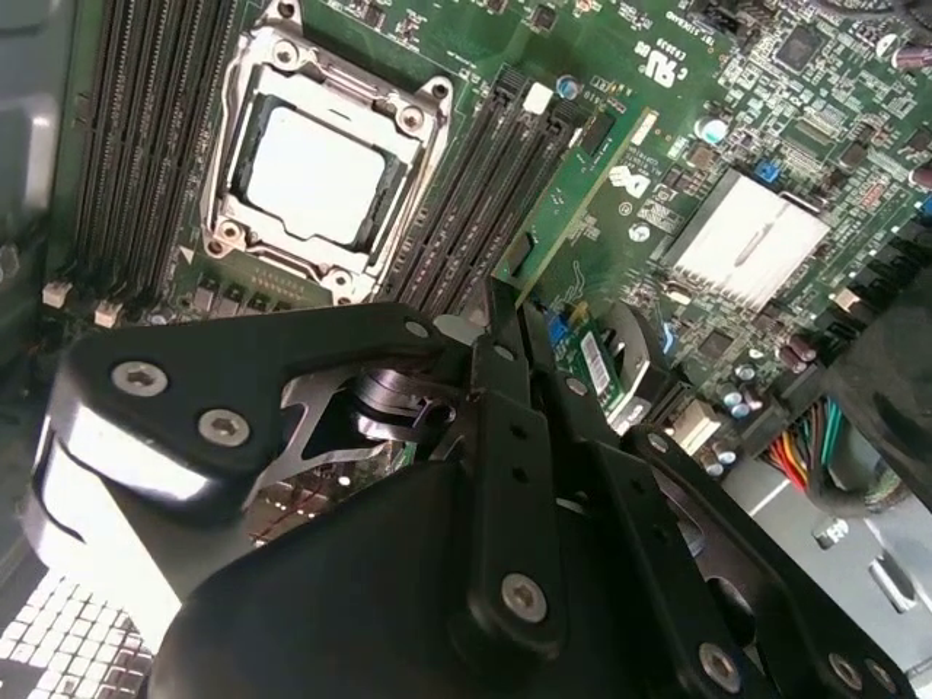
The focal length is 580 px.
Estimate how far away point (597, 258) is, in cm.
23.5
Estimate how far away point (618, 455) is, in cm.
10.3
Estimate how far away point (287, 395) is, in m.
0.090
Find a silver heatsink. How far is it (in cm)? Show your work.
Position in the image: (744, 241)
Opposite edges: (711, 291), (781, 197)
Apparent span = √((781 − 711)² + (291 − 197)²) = 117 px
Actual span ≈ 4.3 cm
Depth = focal length × actual span ÷ apparent span = 580 × 4.3 ÷ 117 = 21.3 cm
